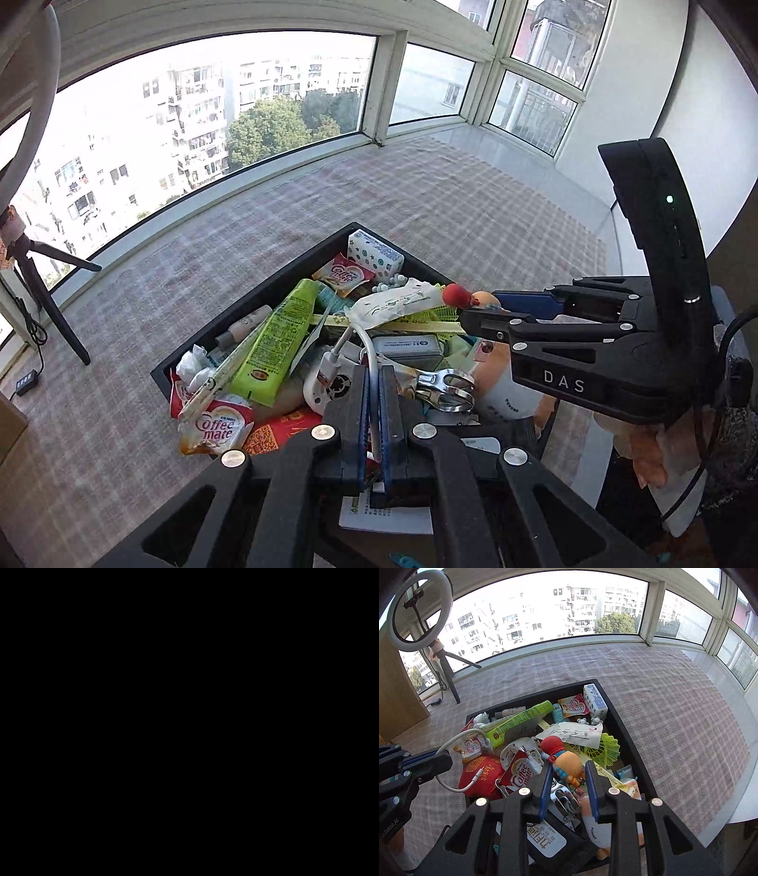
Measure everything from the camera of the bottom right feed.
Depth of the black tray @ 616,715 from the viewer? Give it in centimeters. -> Looks like 26.5 centimeters.
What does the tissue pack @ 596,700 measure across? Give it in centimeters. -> Maybe 3.5 centimeters.
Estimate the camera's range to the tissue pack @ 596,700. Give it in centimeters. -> Maybe 27.4 centimeters.
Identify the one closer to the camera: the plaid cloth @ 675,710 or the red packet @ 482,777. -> The nearer one is the red packet.
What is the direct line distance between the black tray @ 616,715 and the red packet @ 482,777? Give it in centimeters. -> Straight line: 25.4 centimeters.
